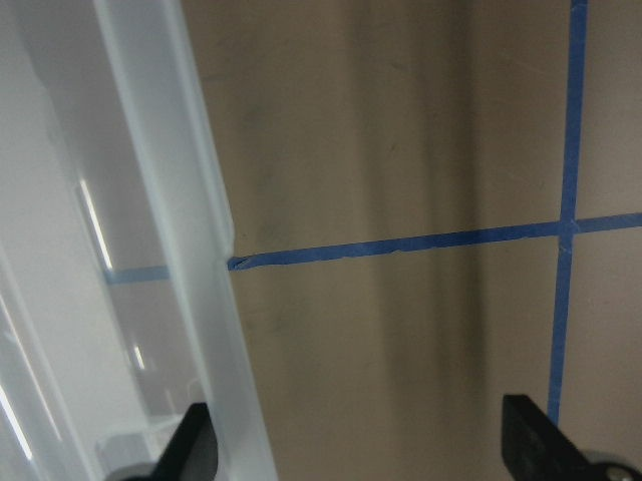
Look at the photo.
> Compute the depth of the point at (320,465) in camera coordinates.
roughly 0.372 m
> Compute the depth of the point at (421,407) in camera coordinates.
roughly 0.358 m
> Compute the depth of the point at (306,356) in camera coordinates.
roughly 0.340 m
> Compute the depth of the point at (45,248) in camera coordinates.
roughly 0.304 m
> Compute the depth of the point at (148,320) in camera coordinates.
roughly 0.324 m
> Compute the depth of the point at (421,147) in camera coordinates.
roughly 0.295 m
